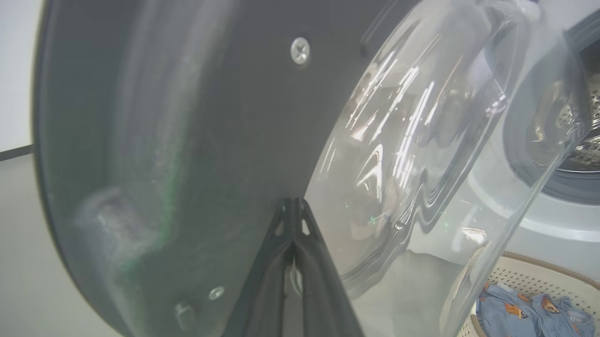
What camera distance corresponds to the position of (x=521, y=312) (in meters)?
0.433

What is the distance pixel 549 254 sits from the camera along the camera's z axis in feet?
1.346

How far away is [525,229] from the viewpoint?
1.345ft

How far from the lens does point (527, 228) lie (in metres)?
0.408
